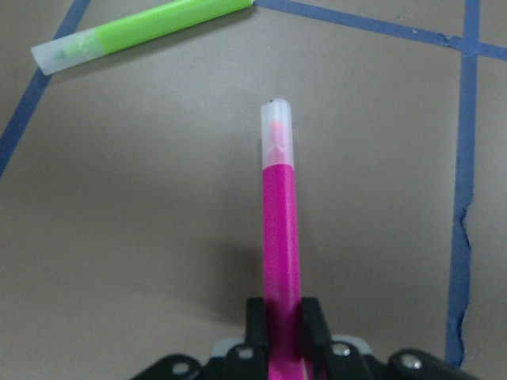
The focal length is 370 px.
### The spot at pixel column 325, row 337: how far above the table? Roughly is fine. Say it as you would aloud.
six centimetres

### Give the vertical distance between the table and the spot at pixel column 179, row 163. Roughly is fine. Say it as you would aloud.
zero centimetres

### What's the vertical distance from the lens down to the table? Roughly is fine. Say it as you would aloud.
eighteen centimetres

